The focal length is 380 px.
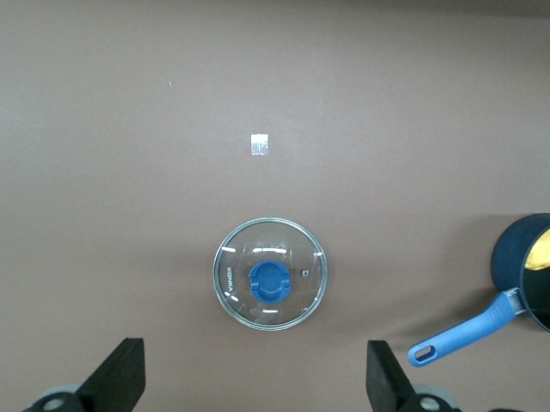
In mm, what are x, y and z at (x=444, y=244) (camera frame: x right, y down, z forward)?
(258, 59, 568)

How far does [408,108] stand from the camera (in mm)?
555

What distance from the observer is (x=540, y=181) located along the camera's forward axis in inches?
22.03

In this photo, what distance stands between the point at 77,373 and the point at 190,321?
19.5cm

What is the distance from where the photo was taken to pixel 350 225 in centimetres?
56.8

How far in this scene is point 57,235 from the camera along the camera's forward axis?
1.879ft

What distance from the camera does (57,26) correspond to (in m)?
0.551

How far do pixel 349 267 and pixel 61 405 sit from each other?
1.640 ft

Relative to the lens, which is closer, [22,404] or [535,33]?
[535,33]

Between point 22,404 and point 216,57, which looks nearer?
point 216,57

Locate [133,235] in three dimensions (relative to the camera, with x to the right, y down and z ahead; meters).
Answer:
(-0.213, 0.045, 0.572)

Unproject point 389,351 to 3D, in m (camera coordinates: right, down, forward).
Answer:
(0.041, 0.052, 0.134)

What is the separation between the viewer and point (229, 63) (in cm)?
55.3

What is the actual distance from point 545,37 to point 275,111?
0.412 metres

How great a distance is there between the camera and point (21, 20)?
1.808 feet

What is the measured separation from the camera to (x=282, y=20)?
54.8 centimetres

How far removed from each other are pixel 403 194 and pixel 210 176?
11.43 inches

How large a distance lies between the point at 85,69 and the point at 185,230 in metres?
0.278

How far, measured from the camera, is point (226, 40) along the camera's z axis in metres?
0.550

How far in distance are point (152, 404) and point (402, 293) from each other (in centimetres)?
42.4
